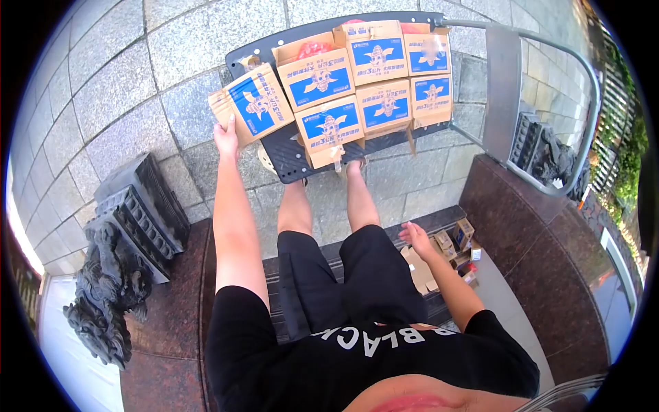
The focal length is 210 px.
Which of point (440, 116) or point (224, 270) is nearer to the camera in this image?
point (224, 270)

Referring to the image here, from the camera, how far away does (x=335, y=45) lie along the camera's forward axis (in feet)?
1.726

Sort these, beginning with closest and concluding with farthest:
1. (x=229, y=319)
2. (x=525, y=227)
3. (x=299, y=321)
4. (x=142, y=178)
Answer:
(x=229, y=319) < (x=299, y=321) < (x=142, y=178) < (x=525, y=227)

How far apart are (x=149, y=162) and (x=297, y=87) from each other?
30.08 inches

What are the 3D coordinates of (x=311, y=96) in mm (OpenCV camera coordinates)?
(-58, -310, 562)

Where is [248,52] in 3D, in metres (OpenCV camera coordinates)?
(-0.259, -0.468, 0.504)

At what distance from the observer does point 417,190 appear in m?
1.386

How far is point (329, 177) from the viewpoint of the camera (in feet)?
3.701

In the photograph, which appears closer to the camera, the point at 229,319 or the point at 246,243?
the point at 229,319

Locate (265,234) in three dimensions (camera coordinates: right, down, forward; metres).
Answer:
(-0.416, 0.201, 1.289)

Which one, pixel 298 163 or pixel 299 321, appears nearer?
pixel 299 321

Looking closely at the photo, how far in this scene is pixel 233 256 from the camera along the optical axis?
12.86 inches

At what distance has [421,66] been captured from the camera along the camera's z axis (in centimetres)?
56.4

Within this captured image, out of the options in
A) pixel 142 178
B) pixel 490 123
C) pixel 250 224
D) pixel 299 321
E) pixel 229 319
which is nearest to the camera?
pixel 229 319

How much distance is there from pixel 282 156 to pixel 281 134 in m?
0.096

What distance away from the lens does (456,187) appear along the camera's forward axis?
151.1cm

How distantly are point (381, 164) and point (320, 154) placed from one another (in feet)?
1.908

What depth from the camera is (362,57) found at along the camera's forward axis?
51.7cm

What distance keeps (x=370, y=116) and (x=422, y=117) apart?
217 millimetres

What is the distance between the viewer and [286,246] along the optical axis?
604 mm

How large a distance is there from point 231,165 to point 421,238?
1.822 feet

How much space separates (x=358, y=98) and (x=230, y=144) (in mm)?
404

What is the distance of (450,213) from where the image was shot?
1.597m
